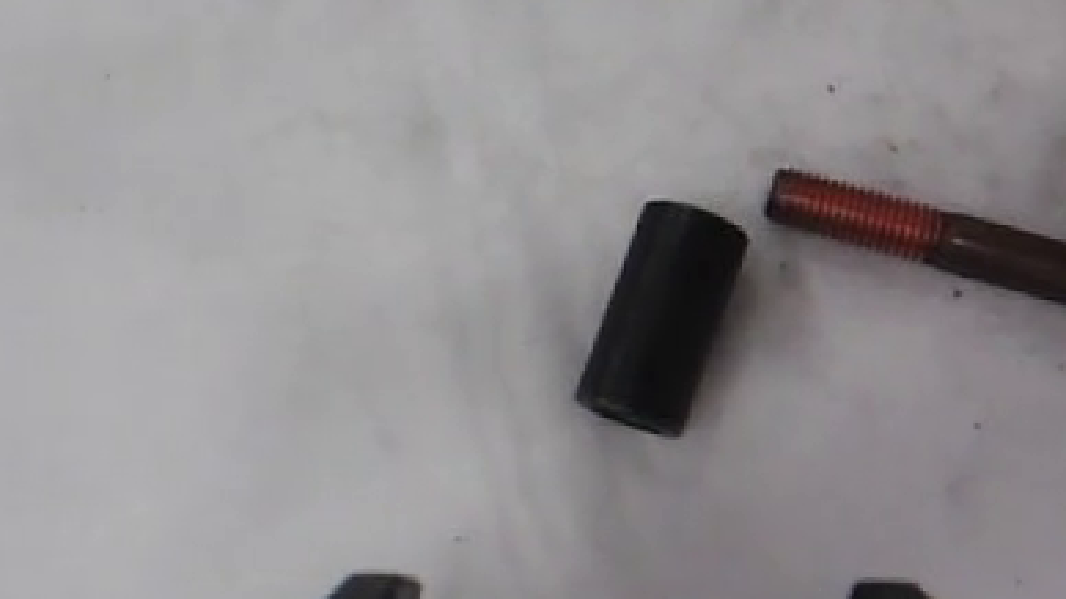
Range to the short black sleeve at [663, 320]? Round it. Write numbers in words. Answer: twenty centimetres
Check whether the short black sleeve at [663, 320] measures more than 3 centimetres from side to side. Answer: nope
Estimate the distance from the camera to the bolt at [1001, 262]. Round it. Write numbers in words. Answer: twenty-one centimetres
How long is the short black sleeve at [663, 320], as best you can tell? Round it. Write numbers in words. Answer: three centimetres
